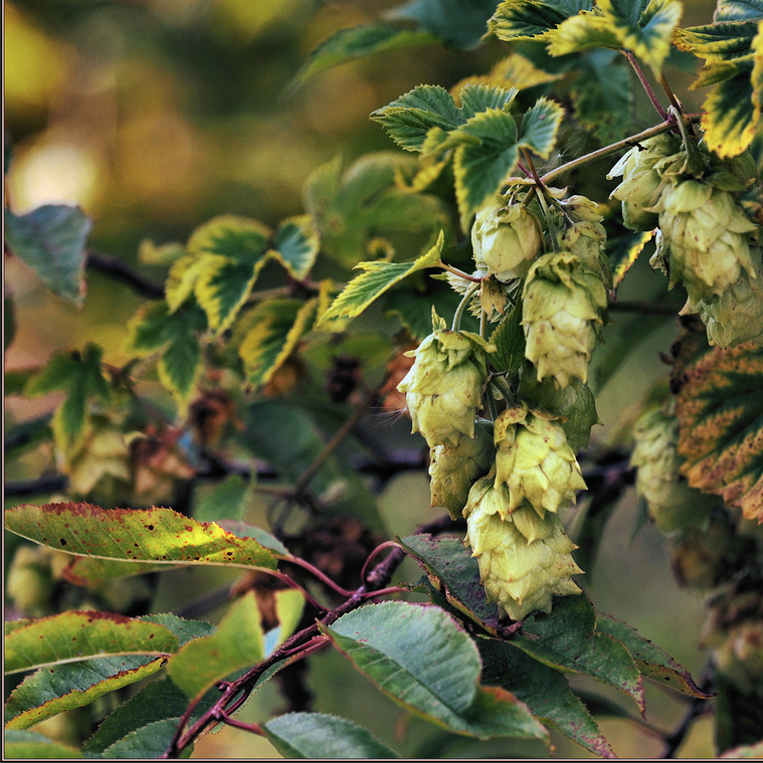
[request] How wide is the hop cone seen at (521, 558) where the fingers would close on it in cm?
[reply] 2.5 cm
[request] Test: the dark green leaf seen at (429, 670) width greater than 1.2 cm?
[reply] yes
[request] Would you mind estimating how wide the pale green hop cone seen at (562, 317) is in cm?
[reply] 1.9 cm
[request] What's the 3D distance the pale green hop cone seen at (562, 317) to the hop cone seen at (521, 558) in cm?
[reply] 6.0 cm
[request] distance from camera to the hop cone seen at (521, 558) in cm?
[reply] 28.0 cm
